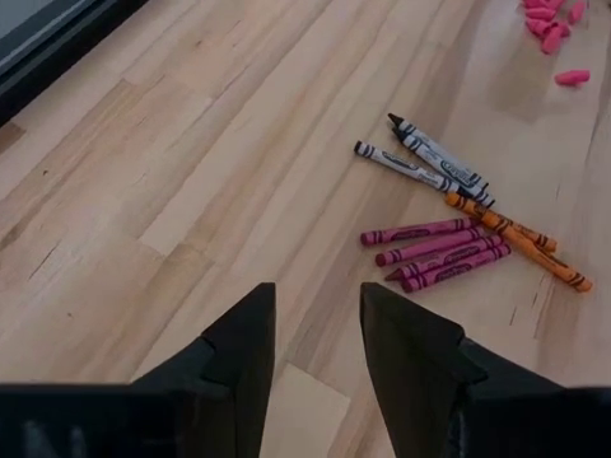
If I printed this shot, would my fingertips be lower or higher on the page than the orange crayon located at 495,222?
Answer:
Lower.
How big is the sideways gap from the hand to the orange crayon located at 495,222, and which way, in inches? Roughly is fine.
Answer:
Right by 5 in.
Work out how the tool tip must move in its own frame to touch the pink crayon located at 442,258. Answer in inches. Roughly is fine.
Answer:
Right by 4 in / down by 2 in / forward by 6 in.
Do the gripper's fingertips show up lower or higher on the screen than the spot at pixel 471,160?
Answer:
Lower.
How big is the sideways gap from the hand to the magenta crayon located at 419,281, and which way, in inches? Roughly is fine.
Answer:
Right by 3 in.
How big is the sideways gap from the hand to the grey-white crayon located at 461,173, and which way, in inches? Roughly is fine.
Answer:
Right by 5 in.
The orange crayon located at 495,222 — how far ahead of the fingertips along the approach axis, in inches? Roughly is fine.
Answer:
7 in.
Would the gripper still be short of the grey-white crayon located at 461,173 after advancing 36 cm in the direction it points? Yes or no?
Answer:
No.
